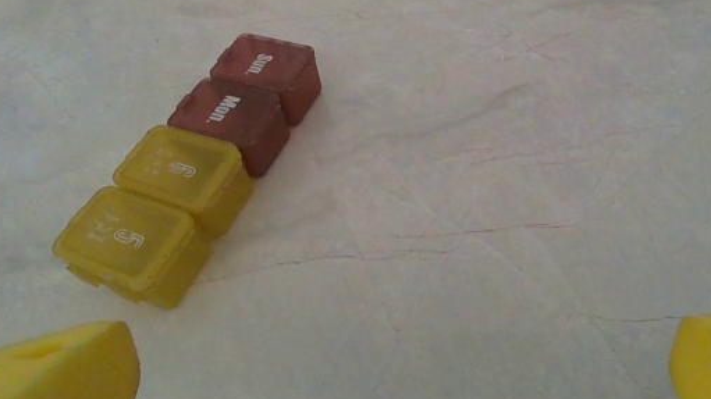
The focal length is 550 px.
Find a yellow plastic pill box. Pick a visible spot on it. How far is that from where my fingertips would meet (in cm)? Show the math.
Where the fingertips would meet: pixel (405, 348), depth ≈ 9.3 cm
Yellow plastic pill box: pixel (191, 171), depth ≈ 19.0 cm
Forward = object depth − fingertip depth = 19.0 − 9.3 = 9.7 cm
Right of the fingertips ≈ -7.3 cm
Down from the fingertips ≈ -2.5 cm
Total distance = √(forward² + right² + down²) = √(9.7² + (-7.3)² + (-2.5)²) = 12.4 cm
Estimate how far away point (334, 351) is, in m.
0.169
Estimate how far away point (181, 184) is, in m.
0.187
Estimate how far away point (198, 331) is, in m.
0.178
